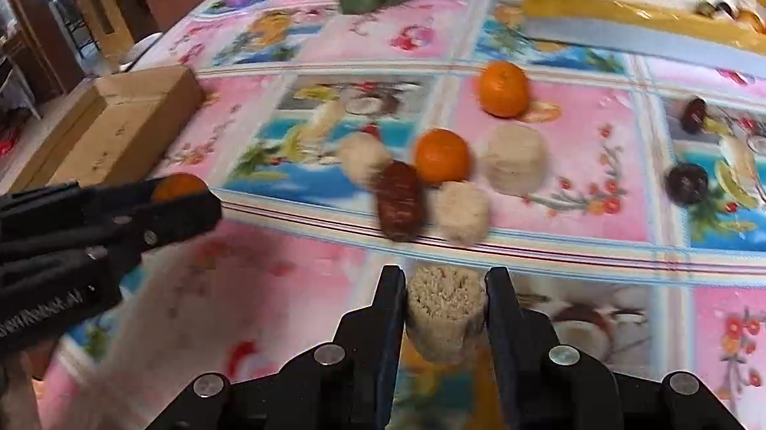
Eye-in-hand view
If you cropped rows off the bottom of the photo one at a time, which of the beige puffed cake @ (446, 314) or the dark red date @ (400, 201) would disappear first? the beige puffed cake
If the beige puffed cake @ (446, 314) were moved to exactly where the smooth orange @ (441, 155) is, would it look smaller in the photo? yes
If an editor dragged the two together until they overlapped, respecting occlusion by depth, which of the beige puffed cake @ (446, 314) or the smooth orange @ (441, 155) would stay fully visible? the beige puffed cake
